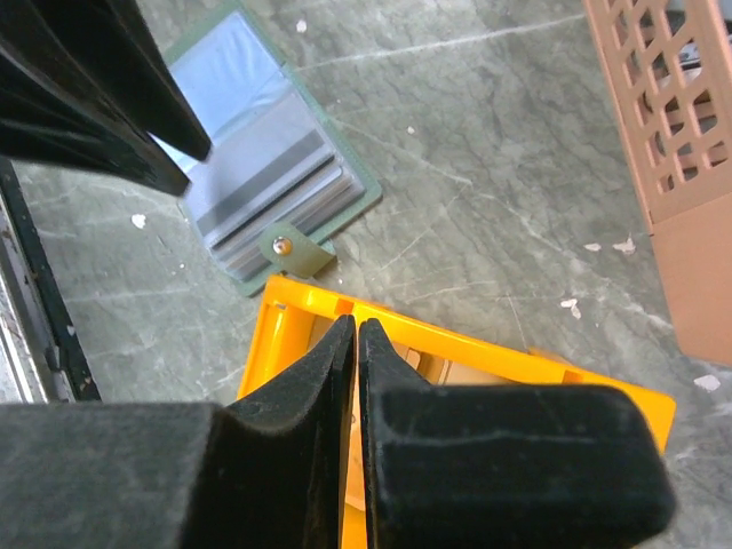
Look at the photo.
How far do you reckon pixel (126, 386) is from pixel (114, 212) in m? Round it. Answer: 0.11 meters
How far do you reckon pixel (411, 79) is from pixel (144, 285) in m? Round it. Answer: 0.21 meters
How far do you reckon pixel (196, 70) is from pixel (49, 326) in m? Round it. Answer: 0.20 meters
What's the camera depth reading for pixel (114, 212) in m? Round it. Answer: 0.29 meters
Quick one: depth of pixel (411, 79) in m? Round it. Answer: 0.26 meters
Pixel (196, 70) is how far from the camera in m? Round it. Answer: 0.28 meters
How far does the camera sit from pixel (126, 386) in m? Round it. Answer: 0.28 meters
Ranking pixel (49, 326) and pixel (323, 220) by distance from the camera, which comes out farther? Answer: pixel (49, 326)
